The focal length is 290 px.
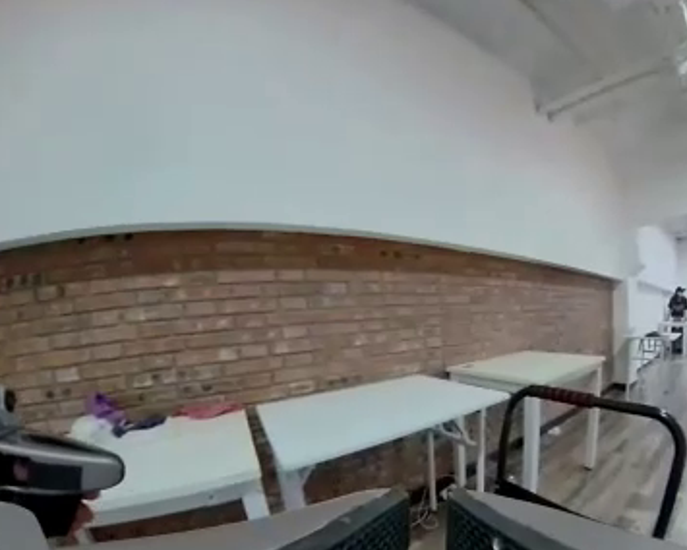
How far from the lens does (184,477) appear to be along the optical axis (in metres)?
0.520

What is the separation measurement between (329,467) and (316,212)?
108.8 cm

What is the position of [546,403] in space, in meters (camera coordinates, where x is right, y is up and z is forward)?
(1.600, -0.983, 1.781)

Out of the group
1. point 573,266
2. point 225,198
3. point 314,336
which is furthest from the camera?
point 573,266

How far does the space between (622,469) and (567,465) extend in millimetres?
364

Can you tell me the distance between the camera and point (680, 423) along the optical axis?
1.165 meters

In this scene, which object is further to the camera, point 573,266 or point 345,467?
point 573,266

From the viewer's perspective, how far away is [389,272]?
56.35 inches

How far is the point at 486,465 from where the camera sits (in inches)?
55.88

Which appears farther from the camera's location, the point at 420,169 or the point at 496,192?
the point at 496,192

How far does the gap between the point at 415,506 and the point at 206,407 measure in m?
1.168

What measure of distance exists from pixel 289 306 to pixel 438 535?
49.23 inches

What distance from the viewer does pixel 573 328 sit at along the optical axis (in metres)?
2.056

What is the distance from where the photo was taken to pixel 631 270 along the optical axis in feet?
7.911

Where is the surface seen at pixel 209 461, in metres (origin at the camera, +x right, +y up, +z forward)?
(-0.336, -0.405, 0.592)

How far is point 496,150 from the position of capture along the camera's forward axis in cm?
169.8

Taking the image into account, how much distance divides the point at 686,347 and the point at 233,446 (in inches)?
263.61

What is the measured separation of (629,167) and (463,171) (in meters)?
2.932

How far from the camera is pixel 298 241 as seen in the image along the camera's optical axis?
50.95 inches

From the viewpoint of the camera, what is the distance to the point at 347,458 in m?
1.176

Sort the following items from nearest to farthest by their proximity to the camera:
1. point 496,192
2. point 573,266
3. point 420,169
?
point 420,169 < point 496,192 < point 573,266

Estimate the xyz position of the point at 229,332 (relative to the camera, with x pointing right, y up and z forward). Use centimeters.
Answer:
(-44.4, -20.2, 112.8)

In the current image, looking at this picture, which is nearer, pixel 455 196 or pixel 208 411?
pixel 208 411
